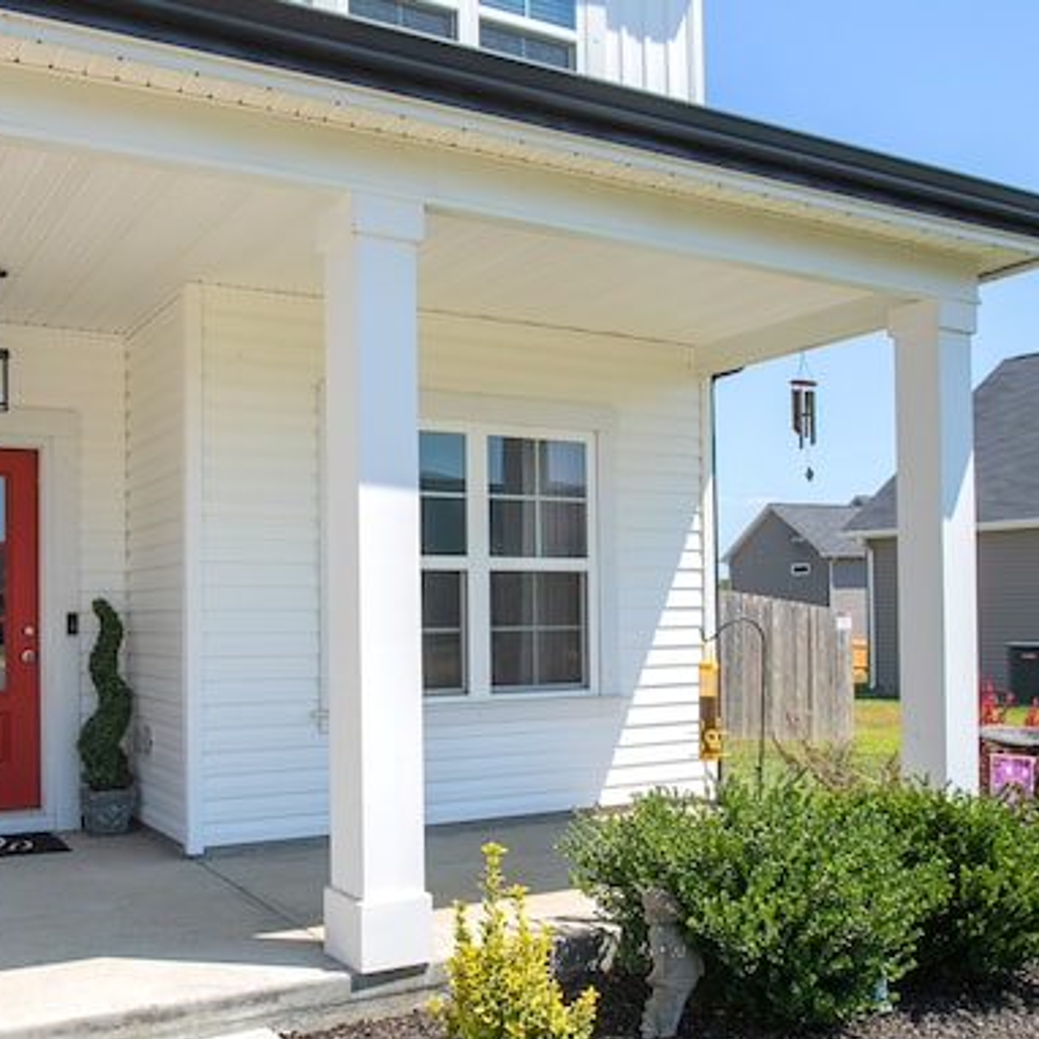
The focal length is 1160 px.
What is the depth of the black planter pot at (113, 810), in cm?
644.9
